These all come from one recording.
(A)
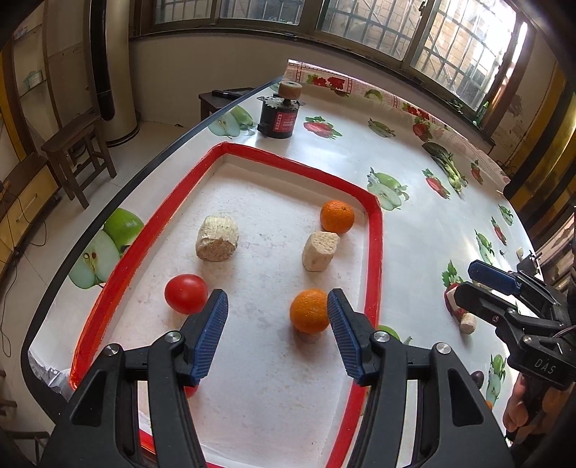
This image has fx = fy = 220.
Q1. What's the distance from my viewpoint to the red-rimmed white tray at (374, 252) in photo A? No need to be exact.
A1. 0.21 m.

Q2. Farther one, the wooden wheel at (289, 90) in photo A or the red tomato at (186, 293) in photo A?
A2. The wooden wheel.

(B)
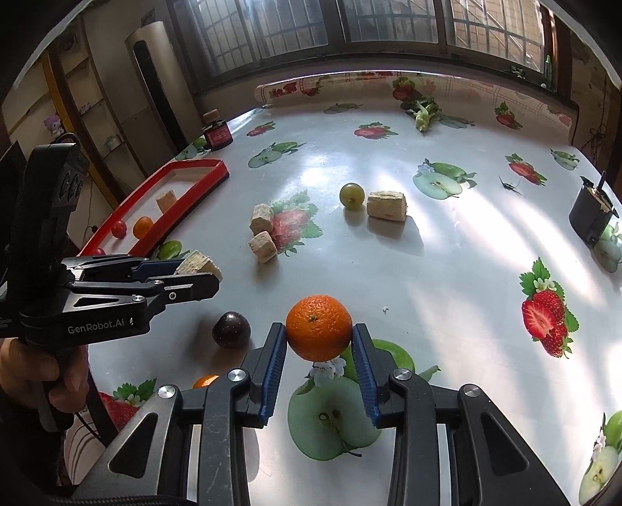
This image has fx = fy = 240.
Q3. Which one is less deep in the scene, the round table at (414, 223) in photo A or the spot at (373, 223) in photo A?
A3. The spot at (373, 223) in photo A.

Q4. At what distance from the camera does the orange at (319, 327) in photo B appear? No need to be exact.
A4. 0.11 m.

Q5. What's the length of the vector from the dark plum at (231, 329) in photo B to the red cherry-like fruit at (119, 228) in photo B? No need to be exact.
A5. 0.34 m.

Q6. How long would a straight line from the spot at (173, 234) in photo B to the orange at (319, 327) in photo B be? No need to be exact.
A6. 0.27 m.

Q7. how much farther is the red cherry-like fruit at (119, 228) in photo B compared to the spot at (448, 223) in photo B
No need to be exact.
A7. 0.10 m.

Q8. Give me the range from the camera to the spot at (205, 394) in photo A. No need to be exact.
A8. 0.13 m.

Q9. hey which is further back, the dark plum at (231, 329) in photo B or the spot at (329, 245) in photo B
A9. The spot at (329, 245) in photo B.

